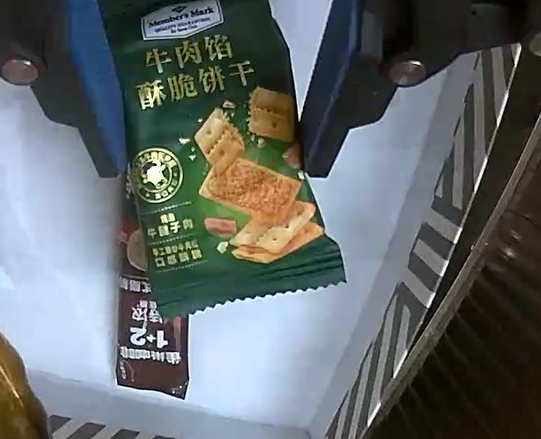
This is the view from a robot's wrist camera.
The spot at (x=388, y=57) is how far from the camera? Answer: Approximately 8.1 centimetres.
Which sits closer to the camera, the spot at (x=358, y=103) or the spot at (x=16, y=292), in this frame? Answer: That's the spot at (x=358, y=103).
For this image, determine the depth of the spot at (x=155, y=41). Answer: Somewhere near 11.5 centimetres.
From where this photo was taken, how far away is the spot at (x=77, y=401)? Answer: Close to 15.2 centimetres.
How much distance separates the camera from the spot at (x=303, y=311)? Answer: 16.7 centimetres from the camera.
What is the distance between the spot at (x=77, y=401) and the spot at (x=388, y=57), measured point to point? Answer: The distance is about 14.8 centimetres.
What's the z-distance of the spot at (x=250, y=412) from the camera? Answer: Its depth is about 17.4 centimetres.
